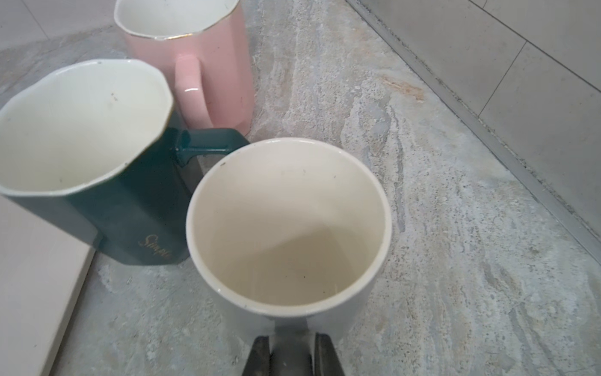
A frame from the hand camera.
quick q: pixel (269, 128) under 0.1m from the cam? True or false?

False

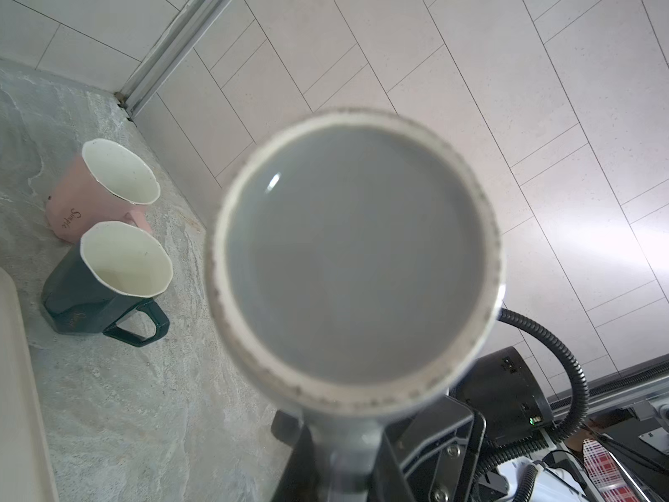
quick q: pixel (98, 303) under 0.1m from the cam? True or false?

False

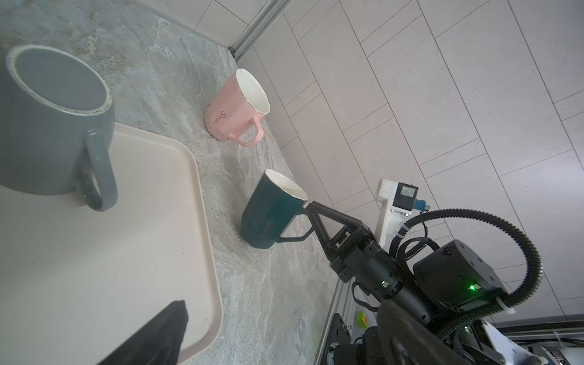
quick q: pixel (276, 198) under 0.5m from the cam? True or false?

True

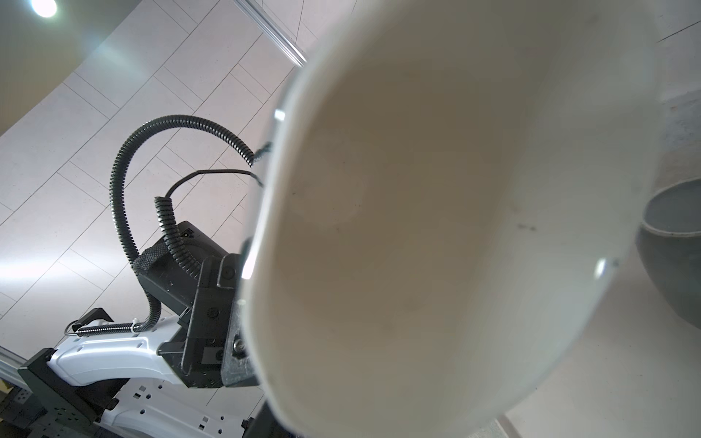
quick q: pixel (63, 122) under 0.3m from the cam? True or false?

False

